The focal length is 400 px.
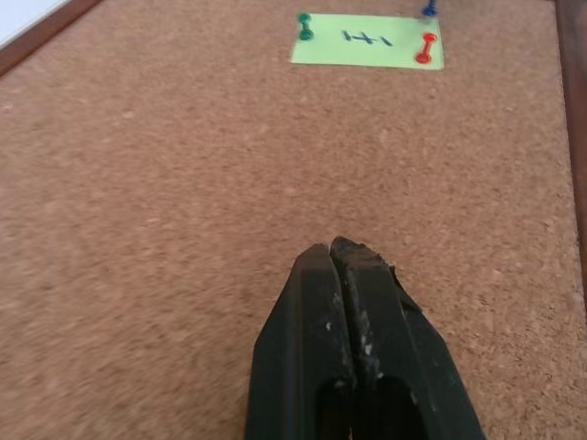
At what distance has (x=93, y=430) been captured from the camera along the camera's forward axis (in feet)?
0.323

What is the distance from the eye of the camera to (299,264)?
0.271ft

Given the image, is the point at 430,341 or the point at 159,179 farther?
the point at 159,179

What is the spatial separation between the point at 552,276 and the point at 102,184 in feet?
0.516

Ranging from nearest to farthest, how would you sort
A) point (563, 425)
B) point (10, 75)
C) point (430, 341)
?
point (430, 341), point (563, 425), point (10, 75)

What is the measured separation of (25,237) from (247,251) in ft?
0.256

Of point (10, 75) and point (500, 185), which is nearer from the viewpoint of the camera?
point (500, 185)

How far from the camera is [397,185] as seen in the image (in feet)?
0.464

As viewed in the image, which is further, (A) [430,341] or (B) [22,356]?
(B) [22,356]

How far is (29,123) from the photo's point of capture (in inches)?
6.82

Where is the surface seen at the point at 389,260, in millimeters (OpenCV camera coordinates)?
(30, 13, 123)

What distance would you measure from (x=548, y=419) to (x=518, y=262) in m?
0.045

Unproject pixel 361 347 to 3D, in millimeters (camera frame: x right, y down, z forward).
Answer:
(11, 21, 63)

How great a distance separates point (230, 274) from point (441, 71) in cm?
13.8

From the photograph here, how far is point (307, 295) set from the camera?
0.237ft

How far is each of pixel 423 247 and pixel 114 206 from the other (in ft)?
0.356

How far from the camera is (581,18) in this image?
20.7 centimetres

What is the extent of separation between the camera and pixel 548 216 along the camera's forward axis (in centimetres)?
13.0

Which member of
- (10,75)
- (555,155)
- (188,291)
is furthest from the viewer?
(10,75)

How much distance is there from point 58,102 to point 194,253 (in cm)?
11.4

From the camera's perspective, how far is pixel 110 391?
104mm

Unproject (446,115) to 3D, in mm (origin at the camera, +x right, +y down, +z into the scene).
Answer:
(64, -44, 163)

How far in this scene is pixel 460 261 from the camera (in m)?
0.121
